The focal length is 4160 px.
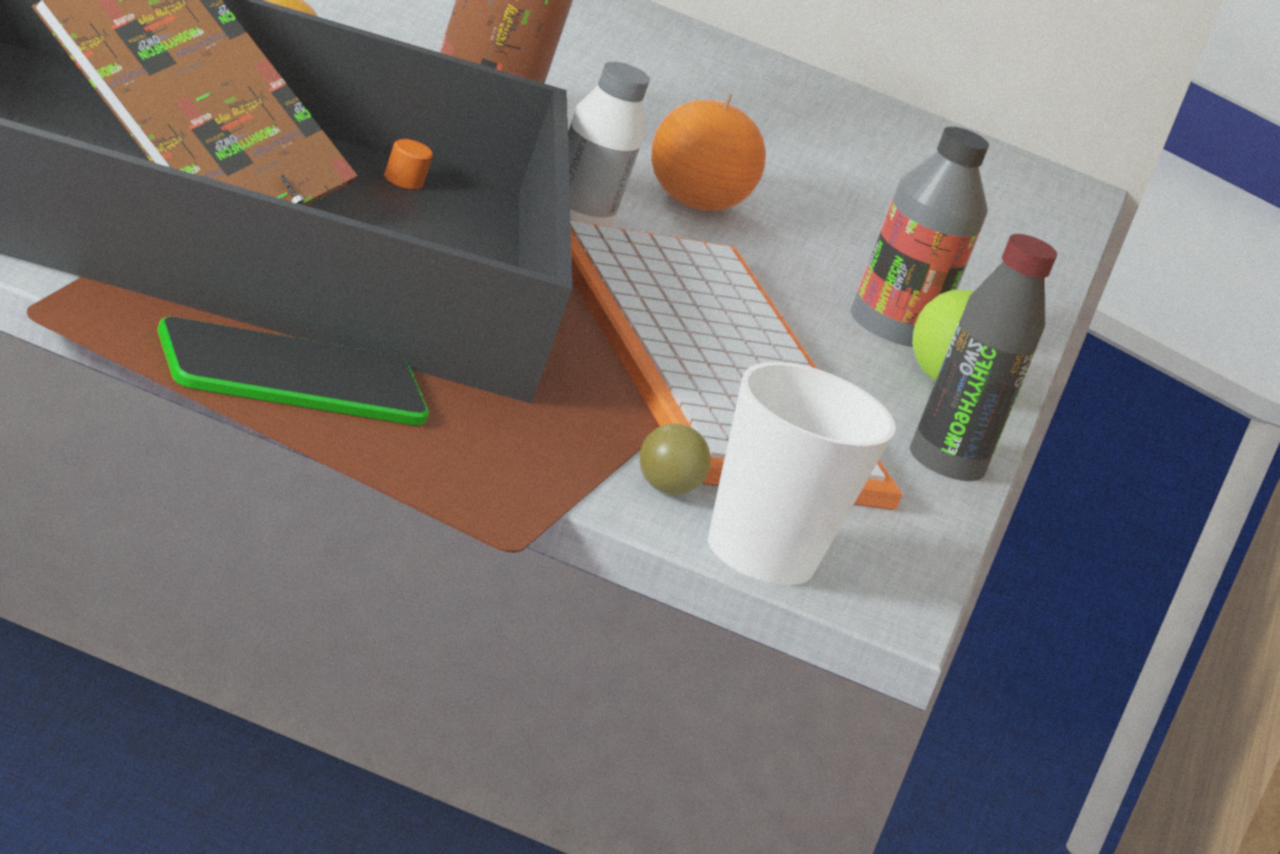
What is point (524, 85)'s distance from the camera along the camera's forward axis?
8.470ft

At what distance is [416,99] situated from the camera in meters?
2.584

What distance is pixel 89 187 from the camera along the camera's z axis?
2290 millimetres

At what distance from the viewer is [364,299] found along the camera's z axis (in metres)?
2.324

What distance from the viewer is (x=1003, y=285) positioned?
241.2 cm

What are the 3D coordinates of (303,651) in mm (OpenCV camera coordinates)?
(-266, 177, 3283)

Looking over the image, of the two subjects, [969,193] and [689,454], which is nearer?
[689,454]

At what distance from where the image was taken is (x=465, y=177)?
2608 mm

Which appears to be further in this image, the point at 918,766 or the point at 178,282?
the point at 918,766

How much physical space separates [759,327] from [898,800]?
1.099 meters

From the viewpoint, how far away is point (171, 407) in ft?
10.604

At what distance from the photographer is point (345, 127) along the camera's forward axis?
8.501ft

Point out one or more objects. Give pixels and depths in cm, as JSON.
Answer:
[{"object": "phone", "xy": [291, 371], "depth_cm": 227.4}]

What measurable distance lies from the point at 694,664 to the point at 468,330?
91.7 cm

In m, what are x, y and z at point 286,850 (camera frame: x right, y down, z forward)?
(-0.269, 0.322, 3.167)

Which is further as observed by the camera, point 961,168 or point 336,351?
point 961,168

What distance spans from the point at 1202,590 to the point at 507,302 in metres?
1.257

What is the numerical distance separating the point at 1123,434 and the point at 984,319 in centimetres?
201.4
